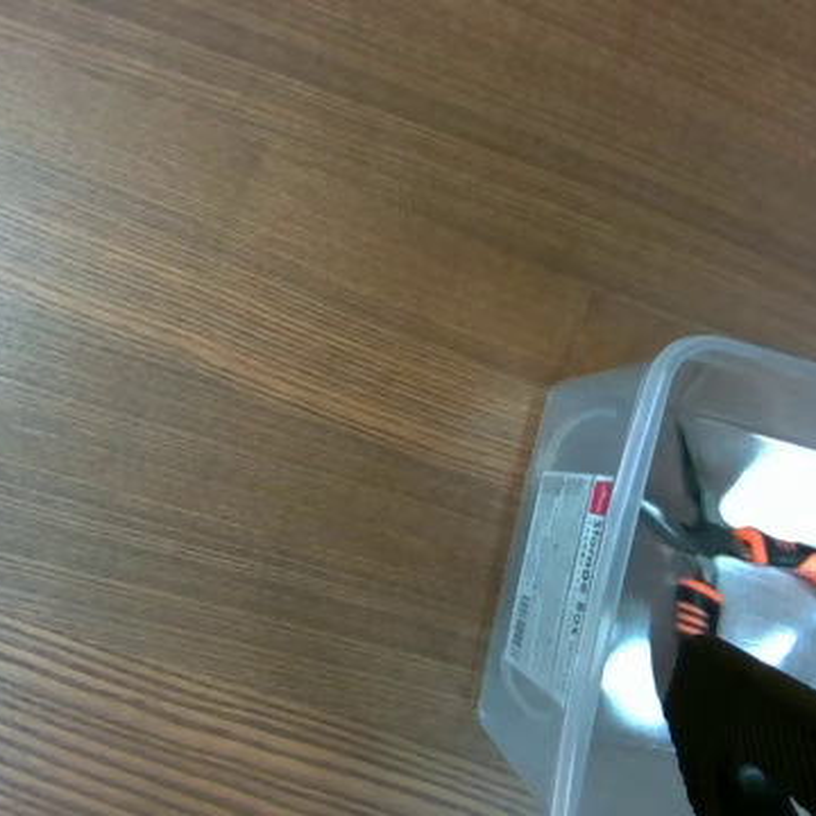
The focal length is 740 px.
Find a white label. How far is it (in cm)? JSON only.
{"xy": [570, 508], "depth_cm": 27.8}
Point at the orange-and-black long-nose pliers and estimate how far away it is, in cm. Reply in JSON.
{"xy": [706, 540], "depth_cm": 34.0}
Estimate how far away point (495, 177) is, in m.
0.334
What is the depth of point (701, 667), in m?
0.088
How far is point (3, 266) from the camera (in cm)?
29.7
